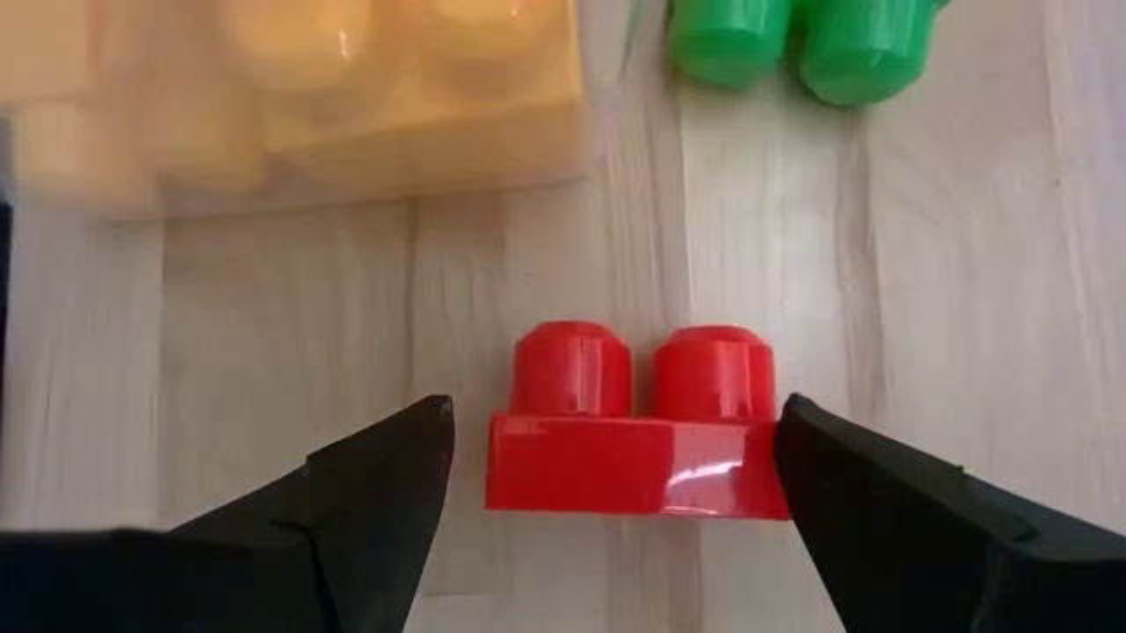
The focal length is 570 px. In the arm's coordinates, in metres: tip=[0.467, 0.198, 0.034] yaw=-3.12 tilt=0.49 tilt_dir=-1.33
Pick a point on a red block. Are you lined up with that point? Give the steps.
Red block: pixel (637, 424)
Where the gripper would land: (620, 415)
Offset right in the image: about 0.004 m
Offset up in the image: about -0.002 m
Image right, in the arm's axes = (cos(yaw), sin(yaw)) = (cos(-3.12), sin(-3.12)) = (-1.000, -0.022)
Image up, in the arm's axes = (-sin(yaw), cos(yaw)) = (0.022, -1.000)
Move = offset right * image right + offset up * image up = 0.004 * (-1.000, -0.022) + (-0.002) * (0.022, -1.000) = (-0.004, 0.002) m
Goal = tip + move = (0.467, 0.198) + (-0.004, 0.002) = (0.463, 0.200) m
Distance to move = sqrt((-0.004)^2 + 0.002^2) = 0.004 m
Lined up (within 0.02 m)? 0.004 < 0.02, so yes
